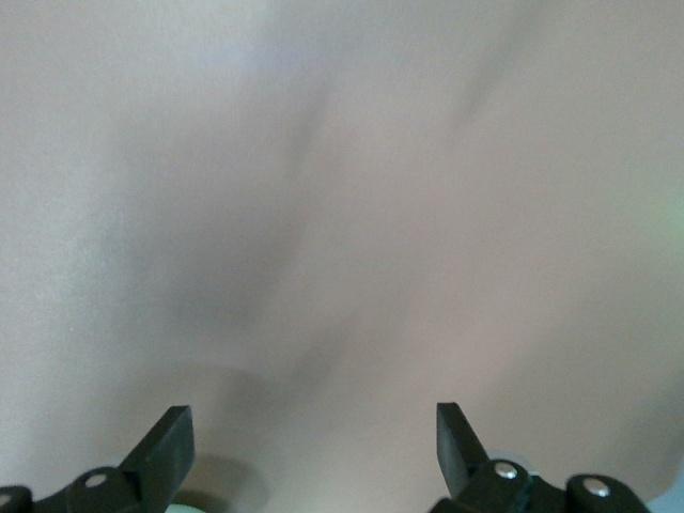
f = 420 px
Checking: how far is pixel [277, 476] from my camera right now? 0.373 meters
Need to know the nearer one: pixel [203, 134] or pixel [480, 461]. pixel [480, 461]
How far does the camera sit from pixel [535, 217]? 0.319 meters
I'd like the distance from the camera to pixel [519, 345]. 0.378 meters
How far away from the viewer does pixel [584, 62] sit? 0.272 meters
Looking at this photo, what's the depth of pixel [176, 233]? 0.255 meters
